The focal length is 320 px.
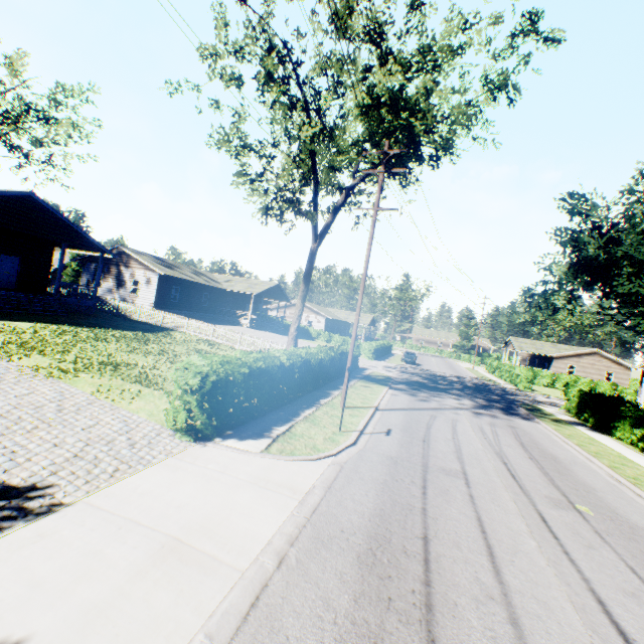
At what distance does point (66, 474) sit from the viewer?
6.07 m

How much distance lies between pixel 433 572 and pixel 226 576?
3260 millimetres

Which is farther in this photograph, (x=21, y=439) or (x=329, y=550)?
(x=21, y=439)

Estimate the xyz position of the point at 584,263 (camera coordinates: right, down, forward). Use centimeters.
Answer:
(1275, -286, 1566)

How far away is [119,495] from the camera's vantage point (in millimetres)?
5801

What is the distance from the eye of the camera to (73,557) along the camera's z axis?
430 cm

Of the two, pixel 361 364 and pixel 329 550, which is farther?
pixel 361 364

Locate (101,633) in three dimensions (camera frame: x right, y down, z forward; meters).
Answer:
(-2.34, 3.30, 3.41)

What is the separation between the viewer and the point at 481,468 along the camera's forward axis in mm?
10141

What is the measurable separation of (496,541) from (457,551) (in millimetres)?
1135

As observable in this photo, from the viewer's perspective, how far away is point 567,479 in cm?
1048

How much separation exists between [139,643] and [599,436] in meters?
22.3

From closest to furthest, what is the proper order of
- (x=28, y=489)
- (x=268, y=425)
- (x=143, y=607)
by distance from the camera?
1. (x=143, y=607)
2. (x=28, y=489)
3. (x=268, y=425)

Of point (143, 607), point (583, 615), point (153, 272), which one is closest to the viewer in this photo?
point (143, 607)

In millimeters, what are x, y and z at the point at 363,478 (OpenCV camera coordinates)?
(1047, 3922, 8070)

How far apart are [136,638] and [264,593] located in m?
1.50

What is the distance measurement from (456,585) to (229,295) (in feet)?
137

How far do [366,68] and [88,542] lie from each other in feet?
62.5

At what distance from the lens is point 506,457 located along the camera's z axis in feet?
38.2

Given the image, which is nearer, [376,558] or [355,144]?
[376,558]

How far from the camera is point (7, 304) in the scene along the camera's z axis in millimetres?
17922

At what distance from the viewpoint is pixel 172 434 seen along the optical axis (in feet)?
28.3

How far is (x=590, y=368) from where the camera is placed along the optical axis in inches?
1993
